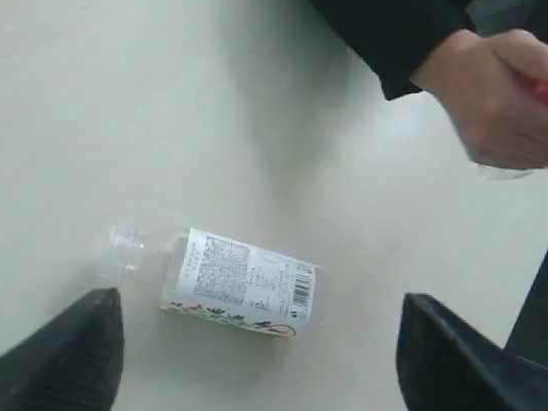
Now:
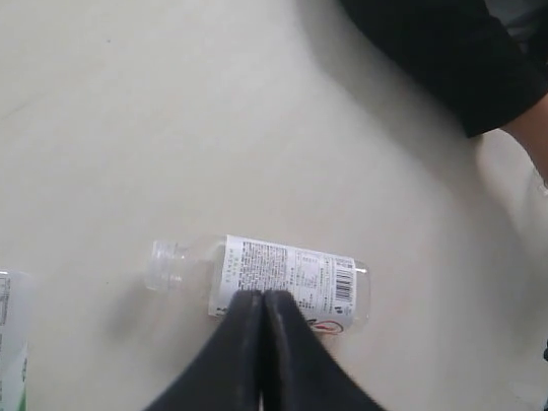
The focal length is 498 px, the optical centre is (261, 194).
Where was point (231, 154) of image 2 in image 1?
[200, 145]
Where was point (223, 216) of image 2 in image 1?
[185, 208]
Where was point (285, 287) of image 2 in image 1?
[244, 287]
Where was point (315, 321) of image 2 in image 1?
[268, 323]
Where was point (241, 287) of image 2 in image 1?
[199, 283]
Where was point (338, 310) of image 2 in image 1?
[293, 314]
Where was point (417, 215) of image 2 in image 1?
[375, 227]
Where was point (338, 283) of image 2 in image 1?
[296, 288]
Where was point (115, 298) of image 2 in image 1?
[62, 282]
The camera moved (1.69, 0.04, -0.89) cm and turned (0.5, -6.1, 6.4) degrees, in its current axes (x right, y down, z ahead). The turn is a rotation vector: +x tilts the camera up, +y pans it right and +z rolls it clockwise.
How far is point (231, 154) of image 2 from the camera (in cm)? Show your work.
In image 1: (200, 145)
Lens distortion: small
Without the rotation = (200, 145) rotated by (-0.5, 6.1, -6.4) degrees = (248, 154)
Shift in x = 248 - 231 = 17 px
Pixels from centre = 248 - 261 = -13 px
Depth = (focal length * move right - pixels from centre * move ahead) / shift = (498 * 1.69 - (-13) * (-0.89)) / 17 = (841.62 - 11.57) / 17 = 830.05 / 17 = 48.8 cm
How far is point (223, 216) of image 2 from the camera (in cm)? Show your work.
In image 1: (185, 208)
Lens distortion: small
Without the rotation = (185, 208) rotated by (-0.5, 6.1, -6.4) degrees = (241, 218)
Shift in x = 241 - 223 = 18 px
Pixels from centre = 241 - 261 = -20 px
Depth = (focal length * move right - pixels from centre * move ahead) / shift = (498 * 1.69 - (-20) * (-0.89)) / 18 = (841.62 - 17.8) / 18 = 823.82 / 18 = 45.8 cm
